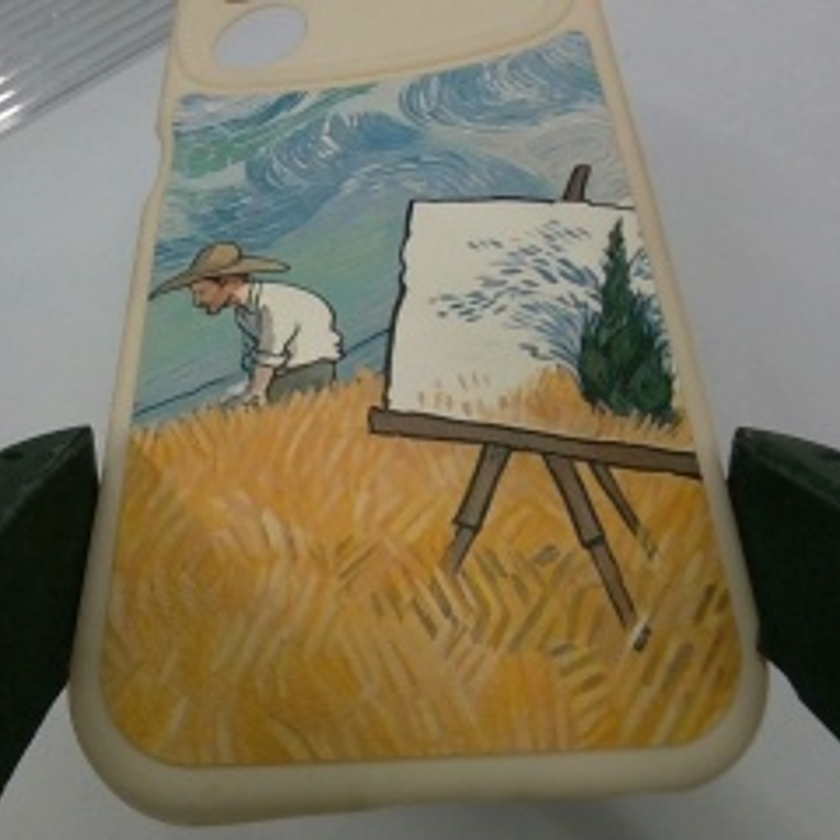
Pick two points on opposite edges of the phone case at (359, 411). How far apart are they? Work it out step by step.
Actual span ≈ 7.0 cm
Endpoints: (113, 411), (705, 411)
Span in the image = 705 − 113 = 592 px
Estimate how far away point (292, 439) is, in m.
0.090
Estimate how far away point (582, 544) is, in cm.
8.2
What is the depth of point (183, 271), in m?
0.102
